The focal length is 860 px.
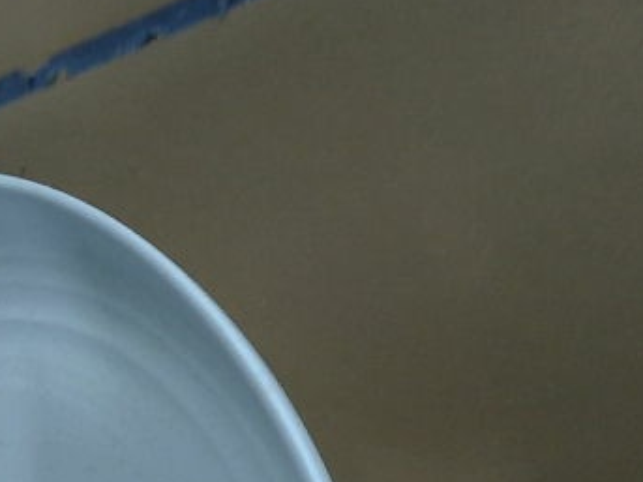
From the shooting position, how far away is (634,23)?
0.25 metres

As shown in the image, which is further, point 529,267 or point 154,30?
point 154,30

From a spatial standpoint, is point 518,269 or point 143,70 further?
point 143,70

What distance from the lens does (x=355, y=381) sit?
0.903 ft

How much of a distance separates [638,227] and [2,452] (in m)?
0.18

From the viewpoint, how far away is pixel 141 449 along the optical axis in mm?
201

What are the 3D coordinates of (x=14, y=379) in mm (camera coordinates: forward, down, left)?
(206, 34, 74)

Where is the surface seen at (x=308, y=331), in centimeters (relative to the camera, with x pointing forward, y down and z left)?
(28.0, 2.9, 0.4)

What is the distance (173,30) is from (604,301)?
170 millimetres

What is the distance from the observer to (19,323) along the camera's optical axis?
0.22 m

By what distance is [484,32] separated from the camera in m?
0.27

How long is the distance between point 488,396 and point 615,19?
11.7 centimetres

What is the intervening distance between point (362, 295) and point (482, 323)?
39 millimetres

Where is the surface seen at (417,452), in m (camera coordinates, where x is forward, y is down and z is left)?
(0.270, 0.067, -0.030)

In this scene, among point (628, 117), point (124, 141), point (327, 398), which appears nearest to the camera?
point (628, 117)

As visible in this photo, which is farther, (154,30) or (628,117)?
(154,30)

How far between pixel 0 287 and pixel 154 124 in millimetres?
96

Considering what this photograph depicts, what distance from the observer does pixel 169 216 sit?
0.959 feet

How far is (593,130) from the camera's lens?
257 millimetres

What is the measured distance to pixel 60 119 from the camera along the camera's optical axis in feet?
1.03

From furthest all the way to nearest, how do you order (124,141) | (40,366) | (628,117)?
1. (124,141)
2. (628,117)
3. (40,366)

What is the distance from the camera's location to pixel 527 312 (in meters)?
0.26

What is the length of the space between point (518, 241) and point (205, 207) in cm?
10.4
